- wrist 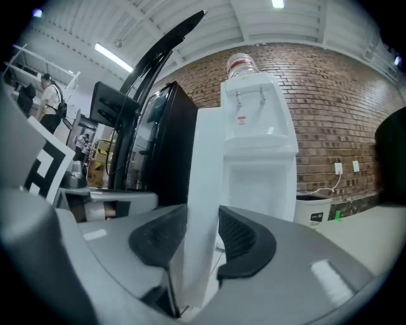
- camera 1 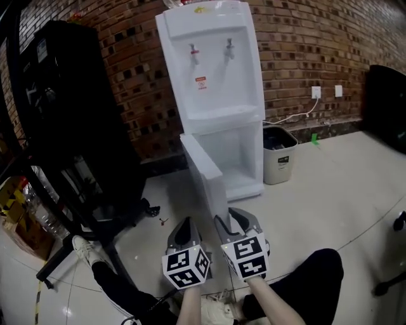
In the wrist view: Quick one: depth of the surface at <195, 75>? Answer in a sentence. It's about 119 cm away.
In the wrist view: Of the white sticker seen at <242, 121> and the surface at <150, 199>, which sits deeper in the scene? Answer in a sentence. I think the white sticker seen at <242, 121>.
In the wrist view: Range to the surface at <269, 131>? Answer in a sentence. The surface at <269, 131> sits about 33 cm away.
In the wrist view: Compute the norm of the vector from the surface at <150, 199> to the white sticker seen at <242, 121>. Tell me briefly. Just about 43 cm.
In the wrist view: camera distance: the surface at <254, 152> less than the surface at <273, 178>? no
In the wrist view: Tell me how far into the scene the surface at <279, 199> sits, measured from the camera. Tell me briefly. Estimated at 24 cm.
